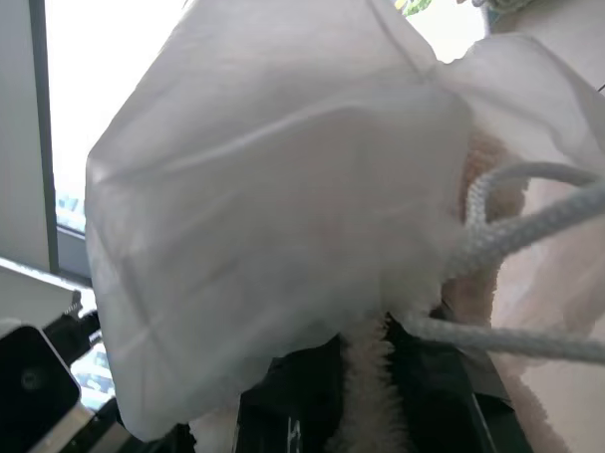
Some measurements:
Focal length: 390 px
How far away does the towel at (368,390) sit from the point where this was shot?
~6.4 cm.
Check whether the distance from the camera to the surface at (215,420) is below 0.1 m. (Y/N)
Y.
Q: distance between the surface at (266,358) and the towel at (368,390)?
~1.8 cm.
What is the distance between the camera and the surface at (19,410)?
~13.6 cm.
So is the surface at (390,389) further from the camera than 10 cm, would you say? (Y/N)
N.
